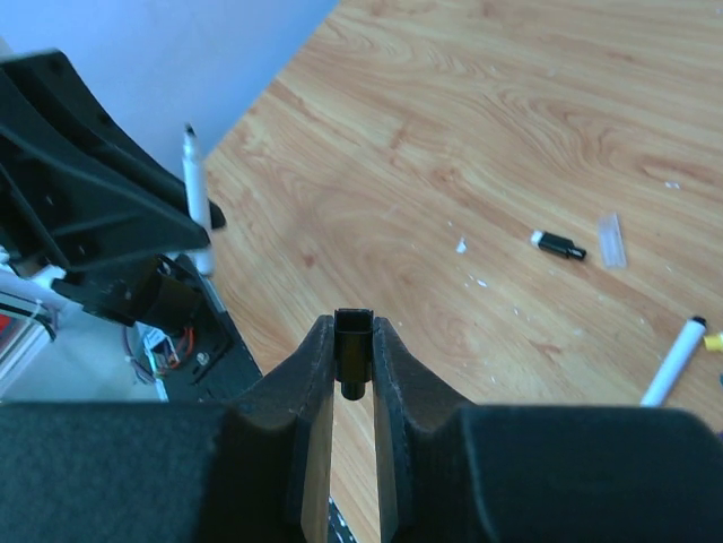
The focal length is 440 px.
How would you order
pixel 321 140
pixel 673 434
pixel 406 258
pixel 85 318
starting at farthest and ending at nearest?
pixel 85 318
pixel 321 140
pixel 406 258
pixel 673 434

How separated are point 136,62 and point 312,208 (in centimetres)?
37.8

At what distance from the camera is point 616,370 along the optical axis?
0.936ft

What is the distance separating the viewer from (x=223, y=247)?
1.910ft

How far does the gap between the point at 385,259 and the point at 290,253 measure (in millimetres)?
130

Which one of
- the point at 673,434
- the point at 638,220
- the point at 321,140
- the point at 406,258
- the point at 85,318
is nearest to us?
the point at 673,434

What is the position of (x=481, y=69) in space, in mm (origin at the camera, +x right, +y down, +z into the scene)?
(131, -211, 464)

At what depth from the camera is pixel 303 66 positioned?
2.194 feet

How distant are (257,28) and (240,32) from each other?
0.094 ft

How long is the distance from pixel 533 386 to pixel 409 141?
0.939ft

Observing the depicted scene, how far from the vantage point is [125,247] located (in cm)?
23.2

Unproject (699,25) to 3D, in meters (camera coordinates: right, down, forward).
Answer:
(0.277, -0.197, 0.353)

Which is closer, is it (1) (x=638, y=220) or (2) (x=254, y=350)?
(1) (x=638, y=220)

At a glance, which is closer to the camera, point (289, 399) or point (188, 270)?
point (289, 399)

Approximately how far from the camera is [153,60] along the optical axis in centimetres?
64.9

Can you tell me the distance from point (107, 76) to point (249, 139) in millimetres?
217

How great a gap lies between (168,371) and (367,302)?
276mm

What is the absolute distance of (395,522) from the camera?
0.071 meters

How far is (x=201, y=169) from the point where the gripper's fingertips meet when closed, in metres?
0.109

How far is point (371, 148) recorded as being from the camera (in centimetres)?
50.6

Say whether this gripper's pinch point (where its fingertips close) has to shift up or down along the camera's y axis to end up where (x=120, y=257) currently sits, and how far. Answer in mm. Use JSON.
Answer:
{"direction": "up", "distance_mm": 25}

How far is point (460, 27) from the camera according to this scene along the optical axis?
1.674 ft

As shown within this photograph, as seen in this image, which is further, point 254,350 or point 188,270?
point 188,270

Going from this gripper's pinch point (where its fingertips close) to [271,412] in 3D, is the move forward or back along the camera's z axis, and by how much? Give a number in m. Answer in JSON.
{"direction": "back", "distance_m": 0.076}

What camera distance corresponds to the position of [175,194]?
224mm

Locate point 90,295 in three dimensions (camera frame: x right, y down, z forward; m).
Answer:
(-0.263, 0.027, 0.429)

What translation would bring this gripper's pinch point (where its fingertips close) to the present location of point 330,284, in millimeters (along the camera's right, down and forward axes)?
(-22, -3, 303)
